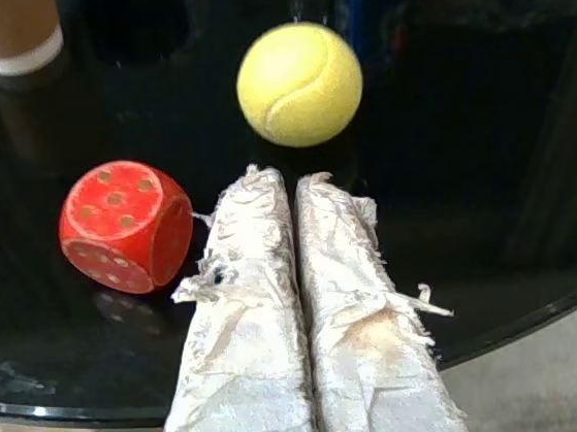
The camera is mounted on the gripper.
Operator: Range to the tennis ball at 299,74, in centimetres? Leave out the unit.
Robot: 33.0
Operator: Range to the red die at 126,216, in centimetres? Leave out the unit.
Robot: 30.0
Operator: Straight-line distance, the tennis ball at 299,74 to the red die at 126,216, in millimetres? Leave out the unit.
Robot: 112
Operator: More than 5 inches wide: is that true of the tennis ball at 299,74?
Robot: Nope
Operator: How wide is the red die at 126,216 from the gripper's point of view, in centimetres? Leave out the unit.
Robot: 6.2
